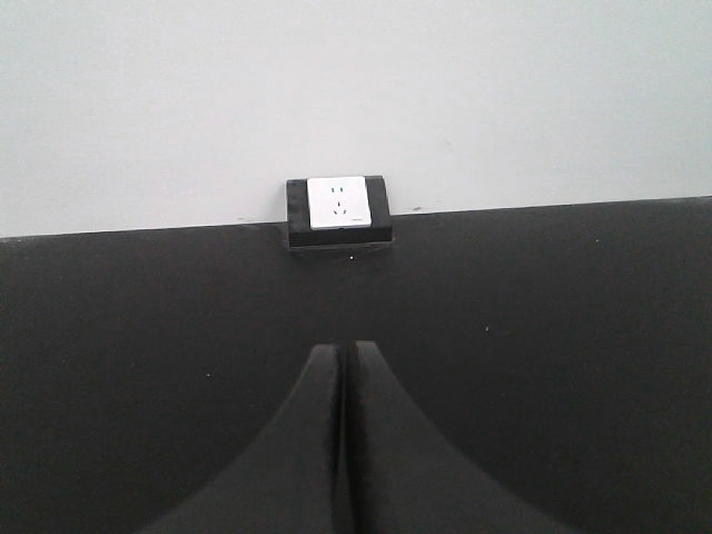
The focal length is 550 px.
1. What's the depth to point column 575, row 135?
83.9 centimeters
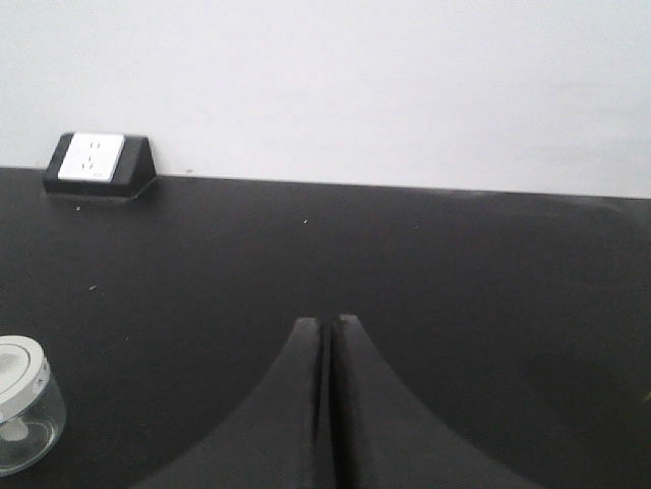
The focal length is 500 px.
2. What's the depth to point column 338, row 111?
77.6 centimeters
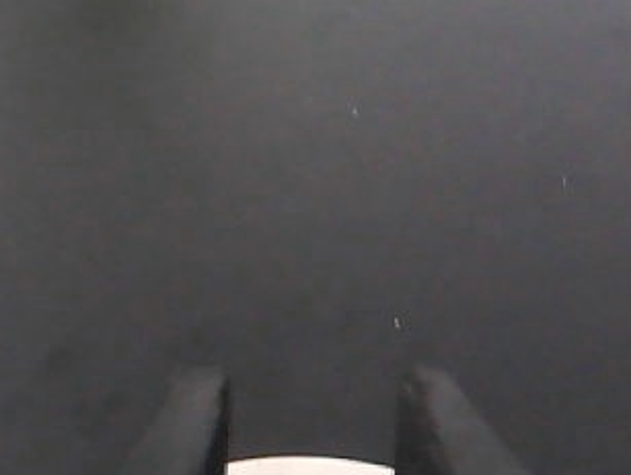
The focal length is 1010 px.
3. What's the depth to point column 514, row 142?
49.5 centimeters
